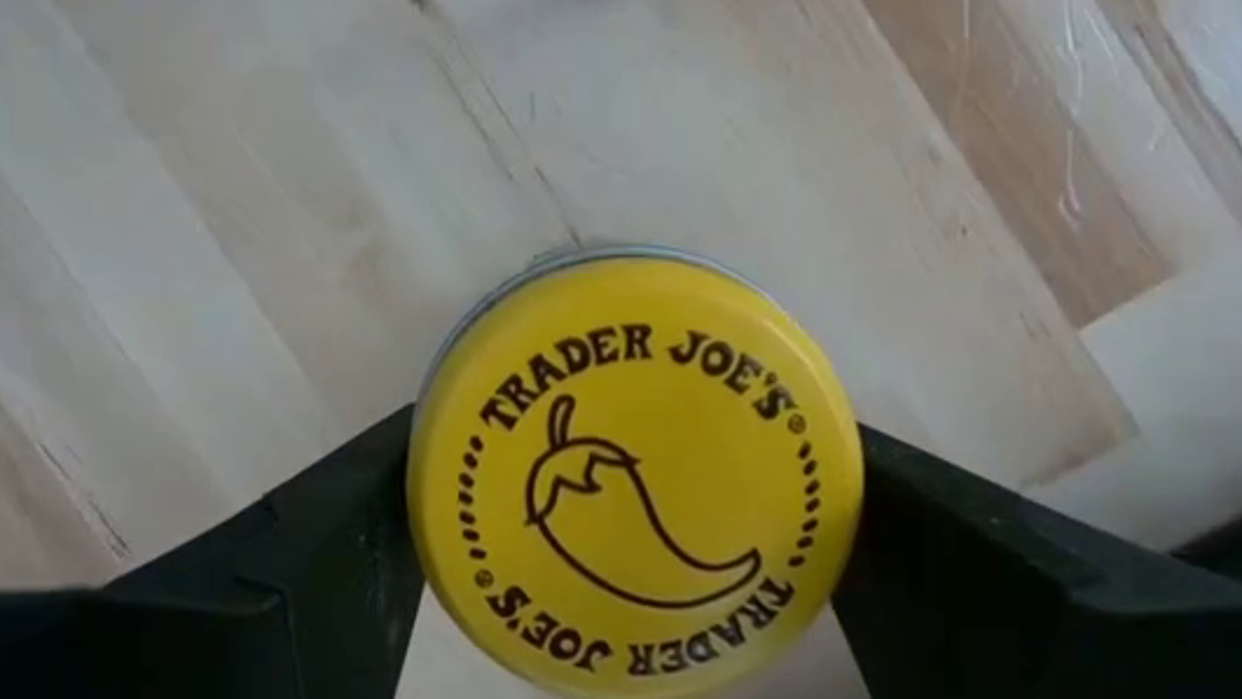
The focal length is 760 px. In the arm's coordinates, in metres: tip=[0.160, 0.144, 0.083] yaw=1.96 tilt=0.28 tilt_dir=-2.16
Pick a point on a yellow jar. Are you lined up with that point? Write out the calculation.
Yellow jar: pixel (635, 452)
Where the gripper would land: (619, 434)
Gap right in the picture ~ 0.004 m
Gap up in the picture ~ 0.007 m, ignoring height (the point only appears below the landing spot because of the viewpoint)
Picture right, in the arm's axes = (cos(yaw), sin(yaw)) = (cos(1.96), sin(1.96)) = (-0.379, 0.925)
Picture up, in the arm's axes = (-sin(yaw), cos(yaw)) = (-0.925, -0.379)
Move = gap right * picture right + gap up * picture up = 0.004 * (-0.379, 0.925) + 0.007 * (-0.925, -0.379) = (-0.008, 0.001) m
Target = tip + move = (0.160, 0.144) + (-0.008, 0.001) = (0.152, 0.145) m
Distance to move = sqrt((-0.008)**2 + 0.001**2) = 0.008 m
Lined up (within 0.02 m)? 0.008 < 0.02, so yes
